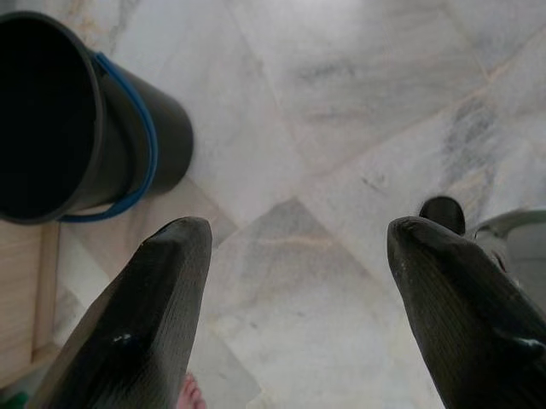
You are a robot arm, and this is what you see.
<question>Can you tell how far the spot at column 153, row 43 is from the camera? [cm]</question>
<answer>About 73.0 cm</answer>
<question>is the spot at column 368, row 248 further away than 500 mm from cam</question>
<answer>Yes</answer>
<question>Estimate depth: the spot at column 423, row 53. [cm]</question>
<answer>About 57.7 cm</answer>
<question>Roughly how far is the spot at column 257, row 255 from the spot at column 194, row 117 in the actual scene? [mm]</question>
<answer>About 311 mm</answer>
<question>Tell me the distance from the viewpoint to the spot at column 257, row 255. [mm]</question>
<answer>About 688 mm</answer>
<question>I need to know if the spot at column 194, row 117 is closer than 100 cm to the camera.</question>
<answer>Yes</answer>
